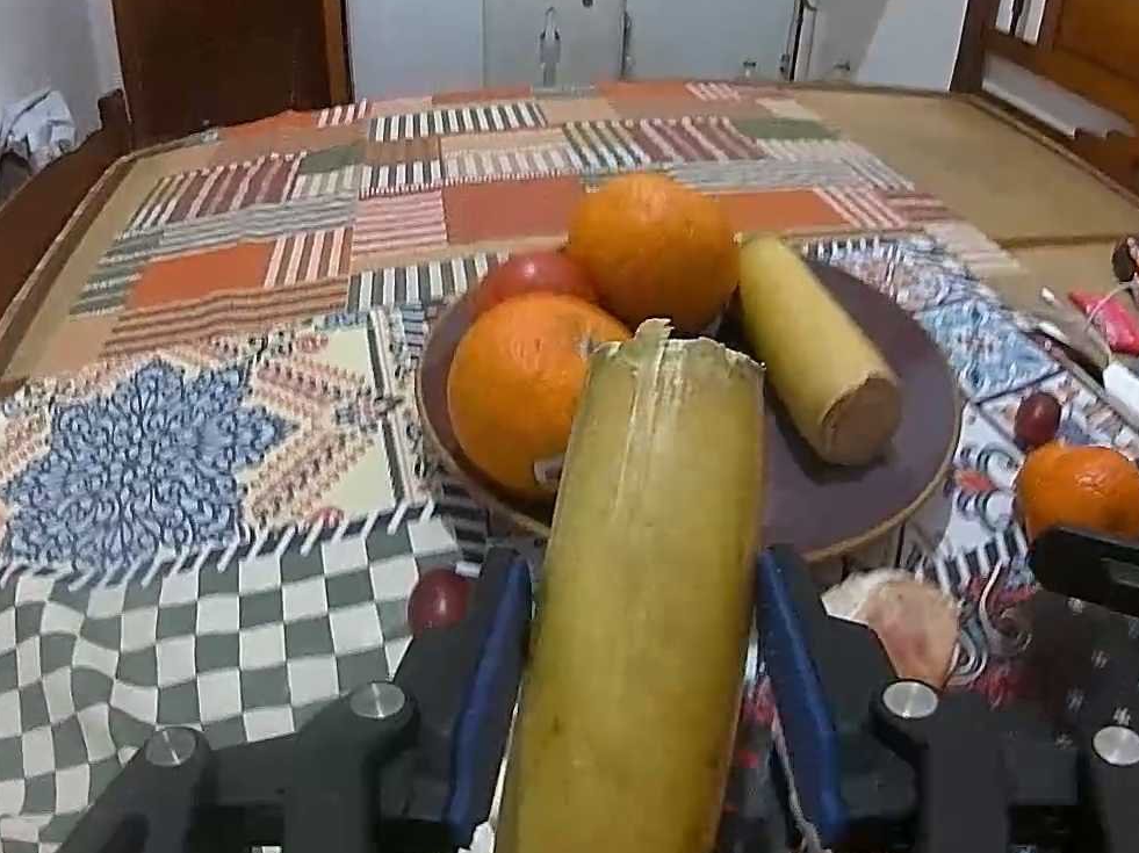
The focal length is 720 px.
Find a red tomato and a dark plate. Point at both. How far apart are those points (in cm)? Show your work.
Red tomato: at (545, 272), depth ≈ 24.4 cm
Dark plate: at (822, 507), depth ≈ 21.2 cm
Offset in the image plane ≈ 11.7 cm
Depth offset = 24.4 − 21.2 = 3.2 cm
Total distance = √(offset in the image plane² + depth offset²) = √(11.7² + 3.2²) = 12.1 cm
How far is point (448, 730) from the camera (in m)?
0.073
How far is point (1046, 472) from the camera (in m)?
0.176
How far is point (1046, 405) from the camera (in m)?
0.262
